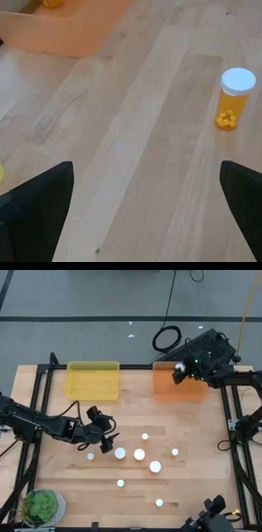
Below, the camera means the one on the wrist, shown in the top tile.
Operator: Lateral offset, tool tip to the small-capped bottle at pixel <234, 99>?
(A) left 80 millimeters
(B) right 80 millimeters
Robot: B
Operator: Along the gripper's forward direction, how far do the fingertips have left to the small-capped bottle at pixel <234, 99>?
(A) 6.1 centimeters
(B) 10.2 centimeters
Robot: B
